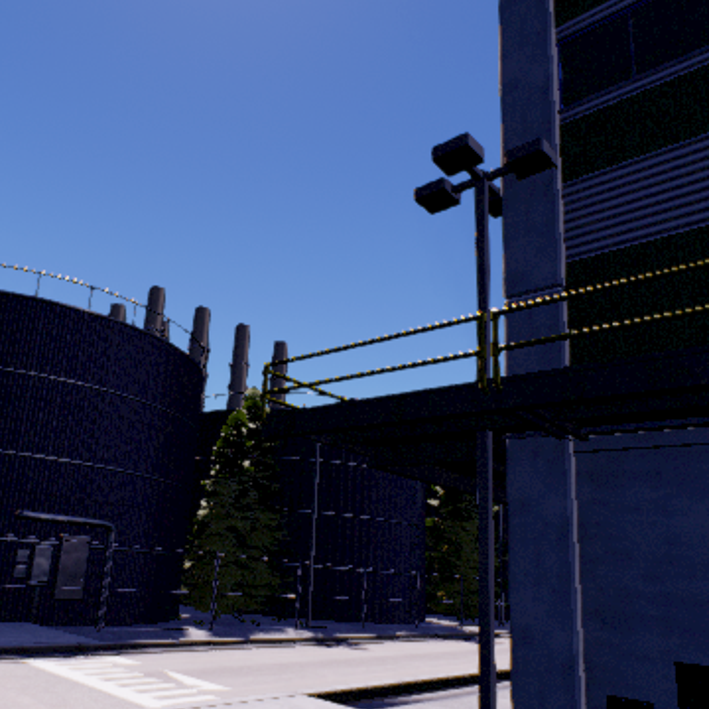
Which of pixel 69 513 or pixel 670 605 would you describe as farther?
pixel 69 513

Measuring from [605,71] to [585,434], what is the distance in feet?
21.4

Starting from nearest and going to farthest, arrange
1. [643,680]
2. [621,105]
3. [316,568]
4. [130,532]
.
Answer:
1. [643,680]
2. [621,105]
3. [130,532]
4. [316,568]

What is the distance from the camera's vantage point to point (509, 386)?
8.05m

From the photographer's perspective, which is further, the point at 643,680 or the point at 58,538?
the point at 58,538

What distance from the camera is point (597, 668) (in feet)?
30.3

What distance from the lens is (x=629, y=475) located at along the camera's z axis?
983cm

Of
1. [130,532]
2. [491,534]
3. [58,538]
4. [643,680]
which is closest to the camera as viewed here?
[643,680]

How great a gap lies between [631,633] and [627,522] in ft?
4.96

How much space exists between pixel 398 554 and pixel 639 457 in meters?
31.2

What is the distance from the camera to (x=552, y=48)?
1280 centimetres

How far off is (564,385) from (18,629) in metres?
18.8

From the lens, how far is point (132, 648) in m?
17.8

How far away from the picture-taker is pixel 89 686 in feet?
41.1

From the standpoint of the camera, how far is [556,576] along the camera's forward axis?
31.9 ft

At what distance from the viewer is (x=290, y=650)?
21.6 meters

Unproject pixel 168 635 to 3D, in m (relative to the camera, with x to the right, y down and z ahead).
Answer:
(-7.03, 10.61, 22.05)

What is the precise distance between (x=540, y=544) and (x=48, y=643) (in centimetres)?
1381

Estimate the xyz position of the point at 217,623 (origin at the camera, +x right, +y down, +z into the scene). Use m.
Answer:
(-6.43, 12.57, 27.65)

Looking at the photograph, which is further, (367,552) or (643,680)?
(367,552)

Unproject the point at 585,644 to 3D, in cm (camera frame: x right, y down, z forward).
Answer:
(325, 425, 941)

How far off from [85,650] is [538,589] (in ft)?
44.0

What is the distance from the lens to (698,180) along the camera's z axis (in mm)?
10646
